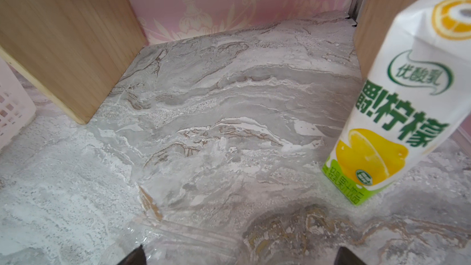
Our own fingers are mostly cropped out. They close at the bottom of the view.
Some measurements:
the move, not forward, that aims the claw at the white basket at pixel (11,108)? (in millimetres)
left: 303mm and up: 18mm
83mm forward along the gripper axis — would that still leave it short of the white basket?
yes
